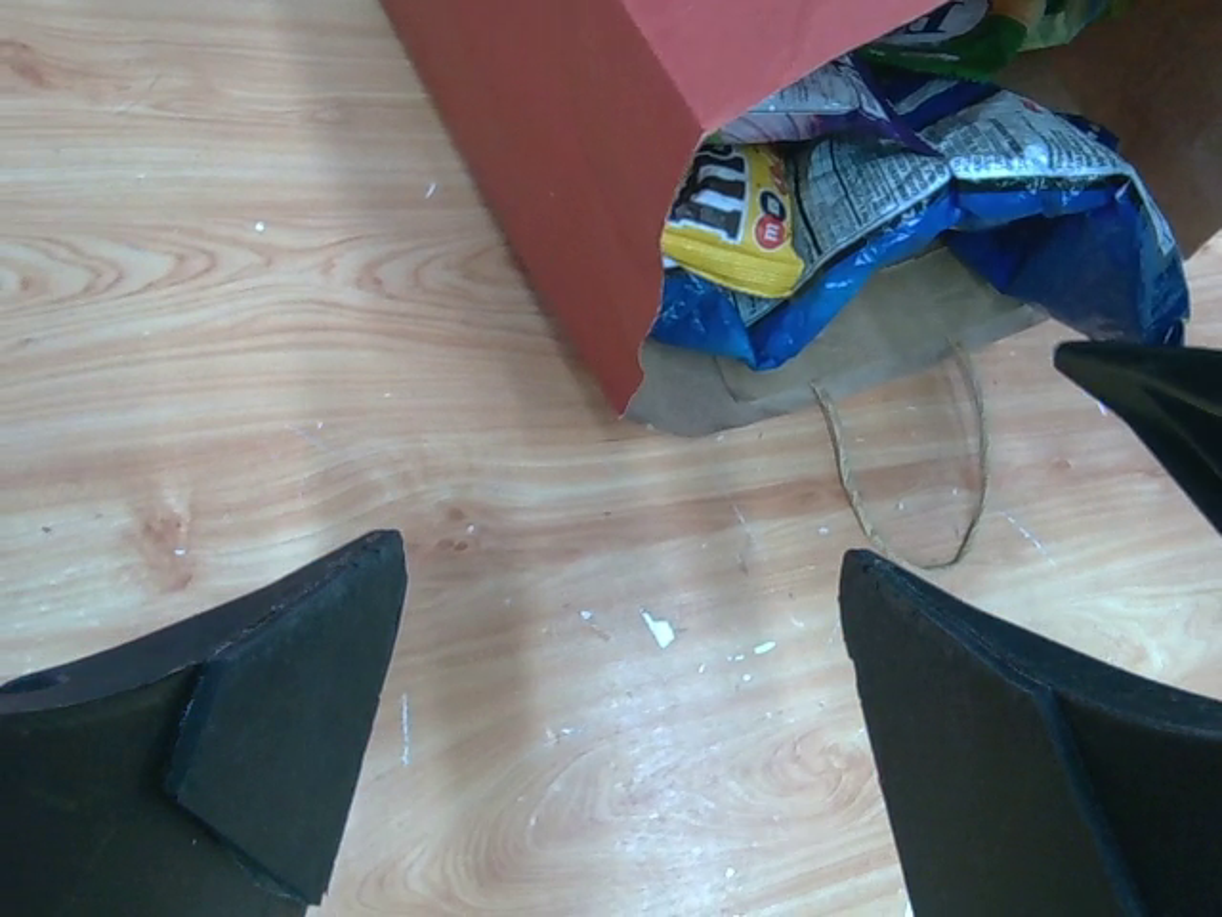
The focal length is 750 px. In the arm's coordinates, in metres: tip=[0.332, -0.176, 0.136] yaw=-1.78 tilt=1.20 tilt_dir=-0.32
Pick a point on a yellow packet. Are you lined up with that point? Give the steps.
Yellow packet: pixel (728, 230)
Going straight down, the gripper lands at: (529, 621)
Offset right in the picture ≈ 0.048 m
Offset up in the picture ≈ 0.124 m
Picture right, in the arm's axes = (cos(yaw), sin(yaw)) = (cos(-1.78), sin(-1.78)) = (-0.208, -0.978)
Picture up, in the arm's axes = (-sin(yaw), cos(yaw)) = (0.978, -0.208)
Move = offset right × picture right + offset up × picture up = 0.048 × (-0.208, -0.978) + 0.124 × (0.978, -0.208) = (0.111, -0.073) m
New position = tip + move = (0.332, -0.176) + (0.111, -0.073) = (0.443, -0.249) m
Length of the move = √(0.111² + (-0.073)²) = 0.133 m
Lined up (within 0.02 m)? 0.133 ≥ 0.02, so no
